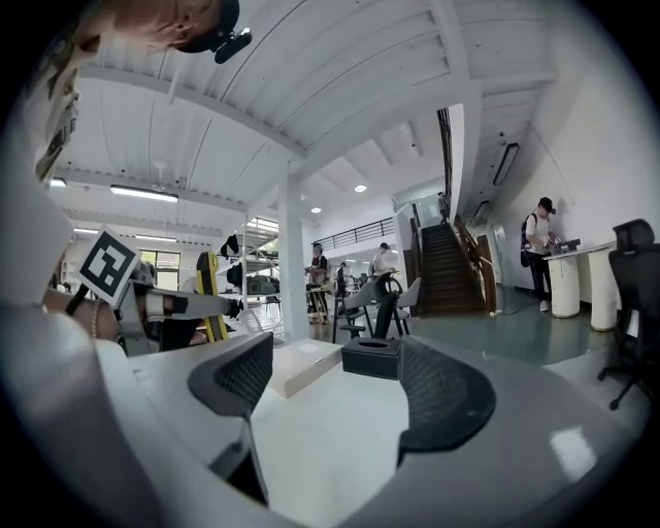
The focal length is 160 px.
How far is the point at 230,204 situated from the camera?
106.70 inches

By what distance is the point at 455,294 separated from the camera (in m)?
2.64

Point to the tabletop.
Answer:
(331, 413)

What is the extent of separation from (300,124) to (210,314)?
2100mm

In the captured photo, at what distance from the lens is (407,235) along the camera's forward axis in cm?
336.9

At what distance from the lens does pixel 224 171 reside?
1931 mm

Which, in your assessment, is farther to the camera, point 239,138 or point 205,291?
point 239,138

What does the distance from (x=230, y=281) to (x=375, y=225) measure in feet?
17.29

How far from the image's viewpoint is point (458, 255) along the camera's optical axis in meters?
3.45

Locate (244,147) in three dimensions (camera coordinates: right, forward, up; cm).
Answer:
(-118.2, 161.6, 146.9)

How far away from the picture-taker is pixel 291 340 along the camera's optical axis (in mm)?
1687

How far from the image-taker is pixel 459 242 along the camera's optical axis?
3.79 m

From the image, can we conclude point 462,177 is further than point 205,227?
No

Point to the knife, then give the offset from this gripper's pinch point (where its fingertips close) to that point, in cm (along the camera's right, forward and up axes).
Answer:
[203, 270], offset (-18.4, 8.0, 3.6)

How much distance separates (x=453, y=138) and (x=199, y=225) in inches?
230.26

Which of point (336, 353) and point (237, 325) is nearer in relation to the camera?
point (336, 353)

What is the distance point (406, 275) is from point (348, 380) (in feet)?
8.61

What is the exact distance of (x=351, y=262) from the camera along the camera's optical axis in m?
6.15

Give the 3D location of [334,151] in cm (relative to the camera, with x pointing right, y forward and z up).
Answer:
(0.0, 164.6, 130.4)
